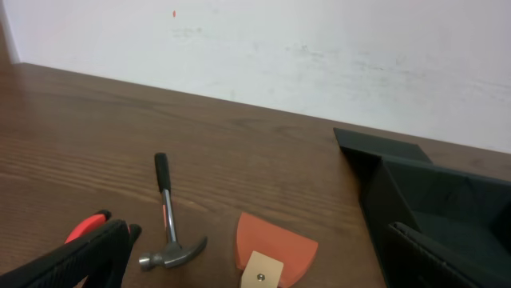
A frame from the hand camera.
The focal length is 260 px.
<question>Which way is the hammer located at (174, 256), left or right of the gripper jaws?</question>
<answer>left</answer>
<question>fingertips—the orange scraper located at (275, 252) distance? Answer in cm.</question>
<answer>19.7 centimeters</answer>
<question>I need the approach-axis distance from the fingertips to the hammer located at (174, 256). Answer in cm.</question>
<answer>10.4 centimeters</answer>
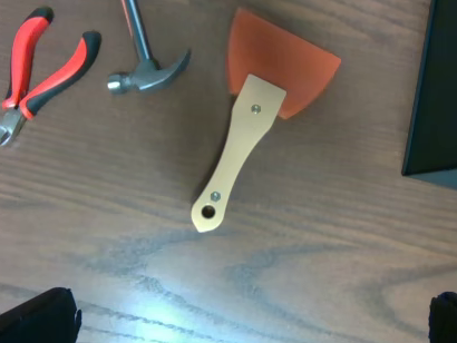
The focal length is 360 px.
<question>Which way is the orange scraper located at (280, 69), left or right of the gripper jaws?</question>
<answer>right</answer>
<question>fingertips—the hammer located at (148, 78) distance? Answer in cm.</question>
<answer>23.0 centimeters</answer>
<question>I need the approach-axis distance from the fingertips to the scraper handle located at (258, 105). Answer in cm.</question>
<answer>21.1 centimeters</answer>
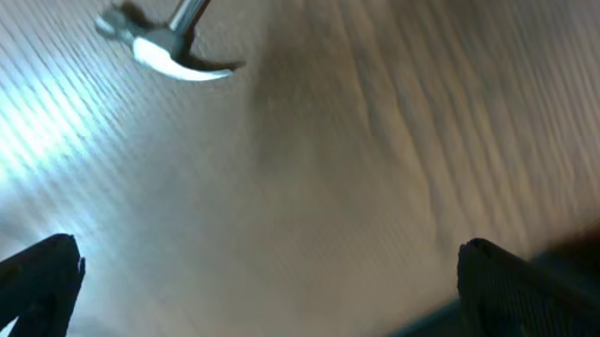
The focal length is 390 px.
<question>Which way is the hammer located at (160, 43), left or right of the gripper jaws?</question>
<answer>left</answer>
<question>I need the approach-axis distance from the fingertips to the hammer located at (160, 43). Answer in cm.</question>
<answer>11.1 centimeters</answer>
